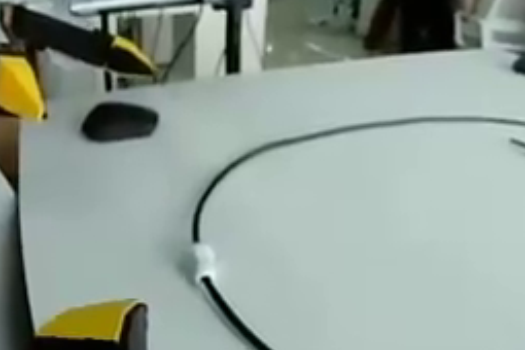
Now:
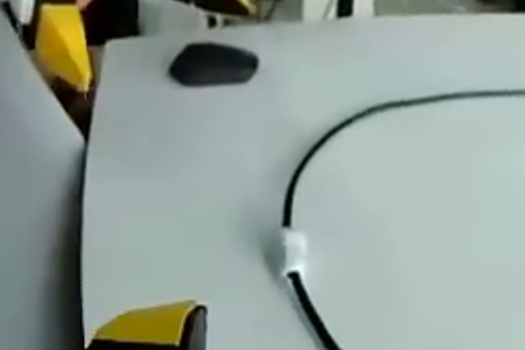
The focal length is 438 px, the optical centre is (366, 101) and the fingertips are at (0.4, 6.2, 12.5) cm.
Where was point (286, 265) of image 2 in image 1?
[198, 272]
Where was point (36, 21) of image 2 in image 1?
out of view
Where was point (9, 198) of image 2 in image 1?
out of view
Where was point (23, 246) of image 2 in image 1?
out of view
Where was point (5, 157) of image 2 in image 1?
out of view
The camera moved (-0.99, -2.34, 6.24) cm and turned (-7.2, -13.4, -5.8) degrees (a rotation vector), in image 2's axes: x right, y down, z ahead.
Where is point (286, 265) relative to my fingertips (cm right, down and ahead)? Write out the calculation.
Same point in image 1: (198, 272)
Lens distortion: too large to triangulate
Estimated depth ≈ 25.3 cm
Right of the camera ≈ -4.9 cm
Down from the camera ≈ 10.1 cm
Offset = (right, down, depth) − fingertips = (-4.9, 10.1, 25.3) − (0.4, 6.2, 12.5) = (-5.3, 3.9, 12.8) cm
Would the fingertips close on that exact spot? no
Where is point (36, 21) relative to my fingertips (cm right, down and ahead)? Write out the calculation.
Same point in image 1: out of view, so can't triangulate
Estimated depth ≈ 16.8 cm
Right of the camera ≈ -16.3 cm
Down from the camera ≈ -4.0 cm
Offset = (right, down, depth) − fingertips = (-16.3, -4.0, 16.8) − (0.4, 6.2, 12.5) = (-16.7, -10.2, 4.3) cm
Would the fingertips close on that exact spot? no
